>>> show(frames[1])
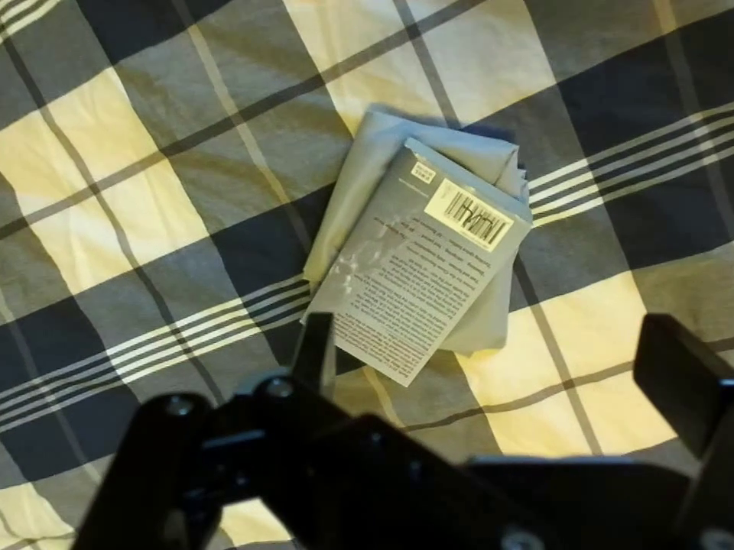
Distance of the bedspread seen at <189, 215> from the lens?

49.7 centimetres

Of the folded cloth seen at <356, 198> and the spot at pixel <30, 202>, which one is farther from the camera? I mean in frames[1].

the spot at pixel <30, 202>

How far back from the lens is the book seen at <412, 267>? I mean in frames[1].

42.2 centimetres

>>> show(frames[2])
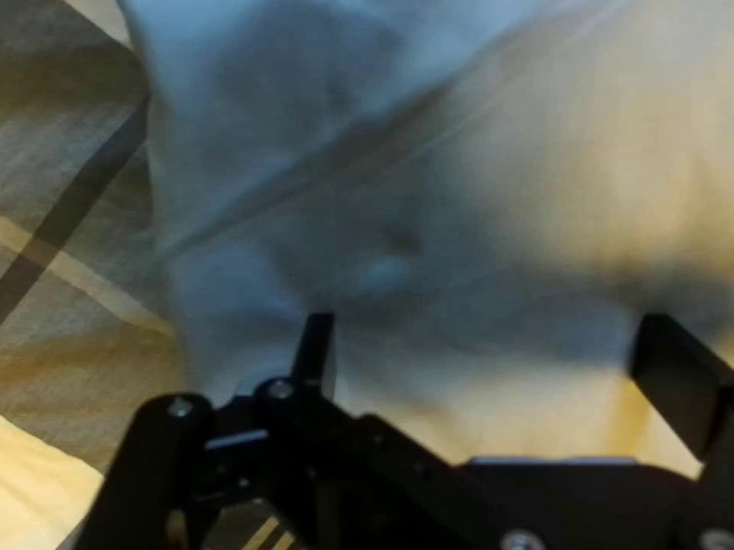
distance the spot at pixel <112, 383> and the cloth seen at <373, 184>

14.4 centimetres

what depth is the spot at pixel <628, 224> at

14.6 centimetres

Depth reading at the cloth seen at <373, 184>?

15.1 centimetres

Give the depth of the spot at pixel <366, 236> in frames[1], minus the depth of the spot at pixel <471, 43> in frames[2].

28.6 centimetres

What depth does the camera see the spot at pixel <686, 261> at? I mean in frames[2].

14.9 centimetres

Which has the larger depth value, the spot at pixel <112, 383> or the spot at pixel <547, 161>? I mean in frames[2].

the spot at pixel <112, 383>

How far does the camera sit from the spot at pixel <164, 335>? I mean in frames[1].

53.9 centimetres

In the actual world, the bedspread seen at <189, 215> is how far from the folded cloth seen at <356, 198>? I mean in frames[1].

16.2 centimetres

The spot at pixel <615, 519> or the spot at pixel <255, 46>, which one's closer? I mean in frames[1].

the spot at pixel <615, 519>

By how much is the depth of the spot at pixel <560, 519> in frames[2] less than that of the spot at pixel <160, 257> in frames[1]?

43.3 centimetres

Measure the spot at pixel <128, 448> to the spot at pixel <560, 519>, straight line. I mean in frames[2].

7.1 centimetres

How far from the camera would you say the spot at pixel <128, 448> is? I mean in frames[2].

9.7 centimetres

